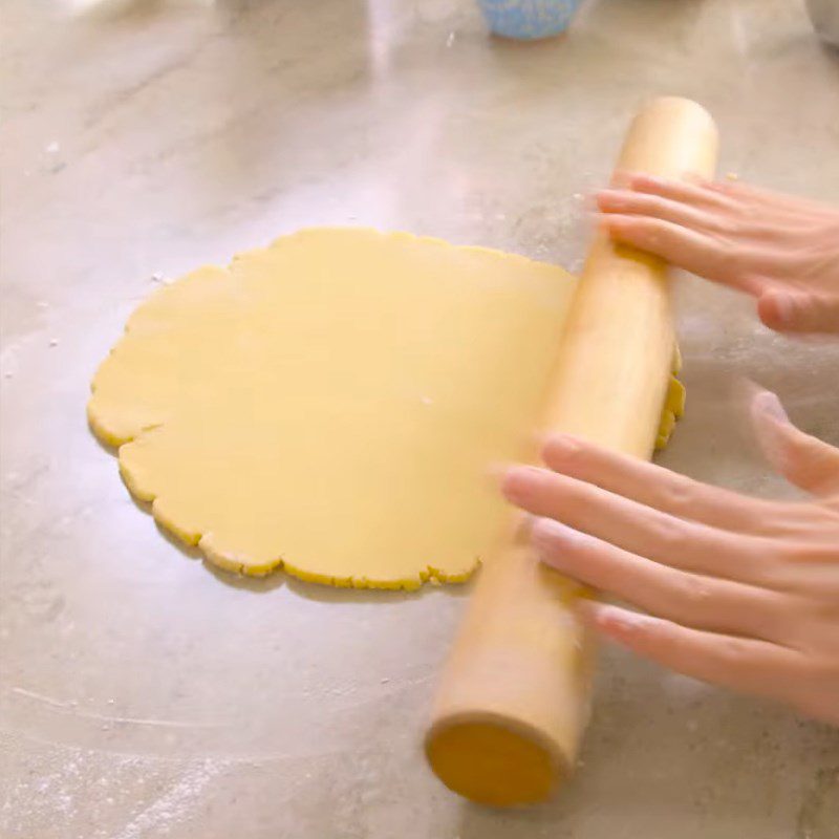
Find the true width of the yellow pastry dough.
Answer:
about 216 mm
If you measured the rolling pin end with a tape, what would you get along its longest side?
Answer:
about 49 mm
Tell me how far into the scene the wooden rolling pin sits, measured from the camera.
Answer:
about 604 mm
